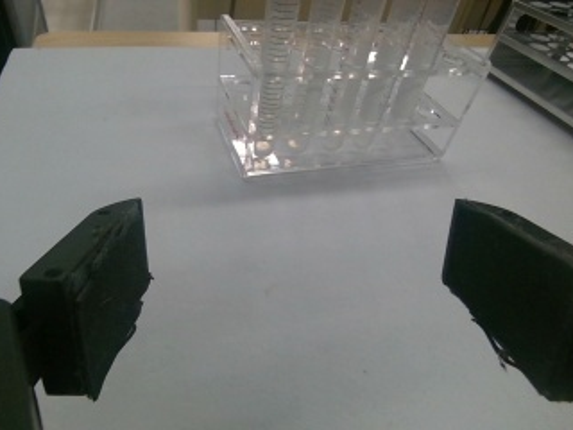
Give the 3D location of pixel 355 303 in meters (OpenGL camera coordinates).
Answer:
(0.033, -0.043, -0.191)

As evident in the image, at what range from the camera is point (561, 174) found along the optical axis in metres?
0.310

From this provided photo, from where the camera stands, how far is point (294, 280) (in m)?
0.194

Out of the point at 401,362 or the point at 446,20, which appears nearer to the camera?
the point at 401,362

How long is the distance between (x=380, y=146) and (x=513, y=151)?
130mm

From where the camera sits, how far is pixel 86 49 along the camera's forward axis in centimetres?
34.8

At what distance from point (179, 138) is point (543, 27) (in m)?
0.361

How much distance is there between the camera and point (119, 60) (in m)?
0.342

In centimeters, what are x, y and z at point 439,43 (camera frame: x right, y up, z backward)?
(9.0, 10.1, -23.7)

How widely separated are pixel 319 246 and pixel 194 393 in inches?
3.96

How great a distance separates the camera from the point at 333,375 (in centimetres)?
16.2

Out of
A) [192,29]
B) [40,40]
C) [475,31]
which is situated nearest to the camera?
[40,40]

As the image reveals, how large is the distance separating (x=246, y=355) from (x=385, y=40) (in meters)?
0.185

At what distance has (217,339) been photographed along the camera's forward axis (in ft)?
0.538

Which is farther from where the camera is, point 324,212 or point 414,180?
point 414,180

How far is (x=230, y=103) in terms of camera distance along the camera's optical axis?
0.262 meters

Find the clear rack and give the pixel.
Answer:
(332, 99)

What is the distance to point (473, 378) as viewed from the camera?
17.1cm
